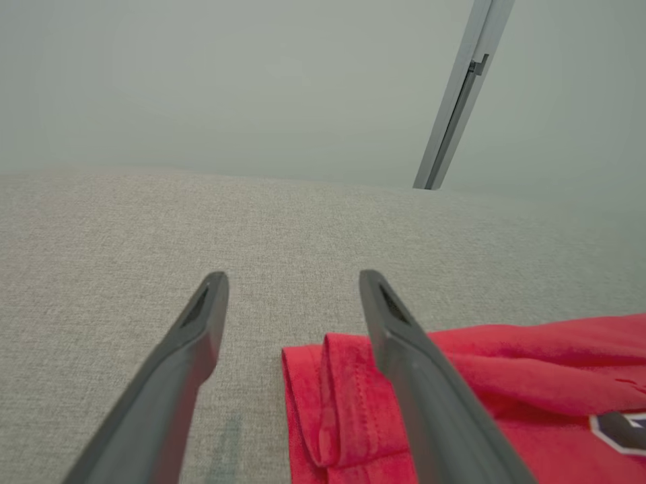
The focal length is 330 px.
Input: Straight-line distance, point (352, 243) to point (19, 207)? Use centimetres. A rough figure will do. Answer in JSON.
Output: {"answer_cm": 29}
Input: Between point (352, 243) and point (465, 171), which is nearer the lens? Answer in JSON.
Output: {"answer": "point (352, 243)"}
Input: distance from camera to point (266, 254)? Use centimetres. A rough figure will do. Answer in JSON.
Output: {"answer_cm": 25}
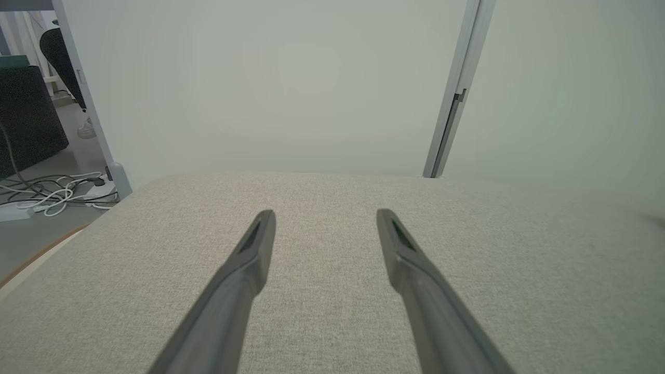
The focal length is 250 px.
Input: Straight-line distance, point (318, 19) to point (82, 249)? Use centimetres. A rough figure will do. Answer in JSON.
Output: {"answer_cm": 63}
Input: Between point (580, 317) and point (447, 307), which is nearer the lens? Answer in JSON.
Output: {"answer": "point (447, 307)"}
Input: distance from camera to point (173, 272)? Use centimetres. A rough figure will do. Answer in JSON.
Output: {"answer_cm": 25}
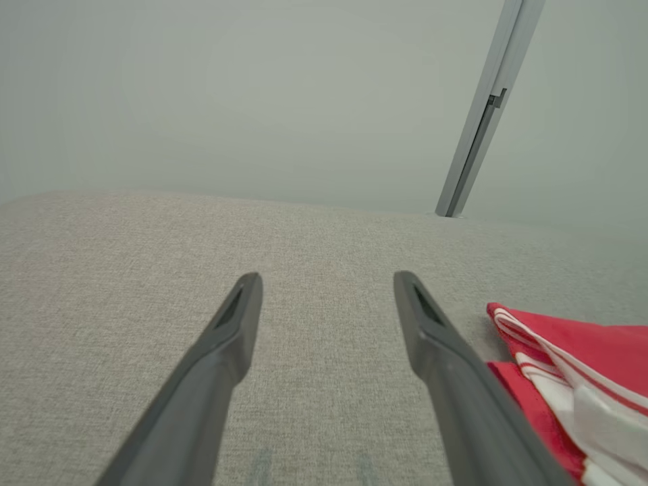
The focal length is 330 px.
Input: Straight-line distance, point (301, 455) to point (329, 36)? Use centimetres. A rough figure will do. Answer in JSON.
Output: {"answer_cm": 60}
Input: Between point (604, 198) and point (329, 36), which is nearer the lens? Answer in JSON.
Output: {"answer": "point (329, 36)"}
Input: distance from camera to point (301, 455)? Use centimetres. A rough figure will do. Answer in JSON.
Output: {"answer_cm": 15}
